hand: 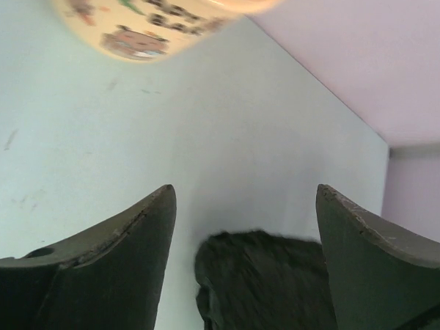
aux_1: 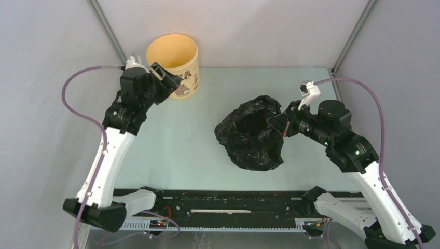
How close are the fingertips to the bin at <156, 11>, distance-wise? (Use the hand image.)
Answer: 233 mm.
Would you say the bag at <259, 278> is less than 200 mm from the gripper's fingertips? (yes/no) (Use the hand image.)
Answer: No.
